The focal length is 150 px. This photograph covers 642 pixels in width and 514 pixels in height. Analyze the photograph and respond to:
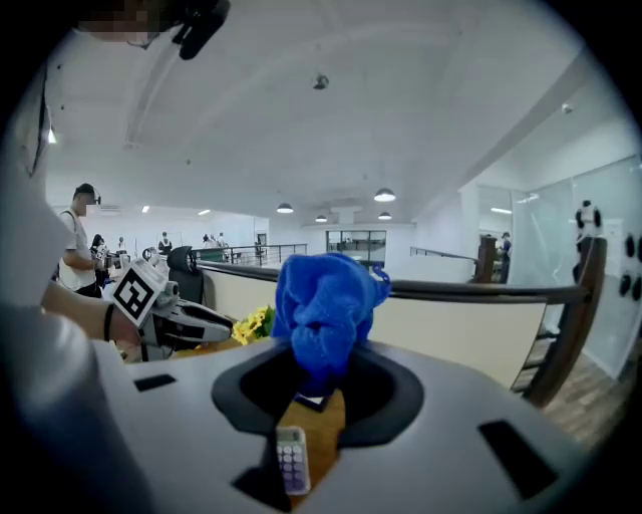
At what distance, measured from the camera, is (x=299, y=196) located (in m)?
5.038

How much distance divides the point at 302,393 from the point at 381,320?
0.464 metres

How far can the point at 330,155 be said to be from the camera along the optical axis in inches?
120.23

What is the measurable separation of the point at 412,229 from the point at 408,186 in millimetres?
2348

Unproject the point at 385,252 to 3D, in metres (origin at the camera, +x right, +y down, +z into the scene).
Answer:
(2.763, -0.341, 6.269)

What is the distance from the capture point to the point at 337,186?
4.370 m

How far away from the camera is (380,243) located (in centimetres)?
638.8

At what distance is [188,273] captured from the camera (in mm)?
806

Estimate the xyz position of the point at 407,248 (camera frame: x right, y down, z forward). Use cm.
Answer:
(357.3, -49.6, 580.8)

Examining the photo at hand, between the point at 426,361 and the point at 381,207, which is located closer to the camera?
the point at 426,361

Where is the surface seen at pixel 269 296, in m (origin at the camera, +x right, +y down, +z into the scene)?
(-0.240, 0.166, 0.661)

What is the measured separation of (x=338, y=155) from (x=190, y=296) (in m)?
3.692

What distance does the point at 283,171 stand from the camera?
363.7cm

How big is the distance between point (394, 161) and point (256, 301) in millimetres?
4025

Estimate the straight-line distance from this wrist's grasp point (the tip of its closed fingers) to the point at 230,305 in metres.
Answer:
0.892

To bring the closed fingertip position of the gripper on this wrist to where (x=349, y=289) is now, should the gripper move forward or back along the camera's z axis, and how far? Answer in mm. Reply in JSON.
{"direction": "back", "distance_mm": 20}

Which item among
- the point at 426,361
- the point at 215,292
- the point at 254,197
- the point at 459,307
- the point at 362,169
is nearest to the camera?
the point at 426,361

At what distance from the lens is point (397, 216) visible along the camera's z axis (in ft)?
18.307

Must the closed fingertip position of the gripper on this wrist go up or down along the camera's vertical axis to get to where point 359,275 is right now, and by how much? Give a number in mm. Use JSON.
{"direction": "up", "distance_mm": 44}

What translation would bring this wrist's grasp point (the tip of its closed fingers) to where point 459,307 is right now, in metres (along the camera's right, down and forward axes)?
(0.442, 0.096, 0.261)

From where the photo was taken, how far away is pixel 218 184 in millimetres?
3498

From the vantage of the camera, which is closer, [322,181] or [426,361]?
[426,361]

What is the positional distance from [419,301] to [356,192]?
4941mm

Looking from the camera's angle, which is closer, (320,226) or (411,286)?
(411,286)

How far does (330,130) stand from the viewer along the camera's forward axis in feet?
7.701

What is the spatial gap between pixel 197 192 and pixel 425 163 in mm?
5813

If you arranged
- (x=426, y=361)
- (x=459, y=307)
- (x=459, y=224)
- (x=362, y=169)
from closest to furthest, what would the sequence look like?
(x=426, y=361) → (x=459, y=307) → (x=459, y=224) → (x=362, y=169)
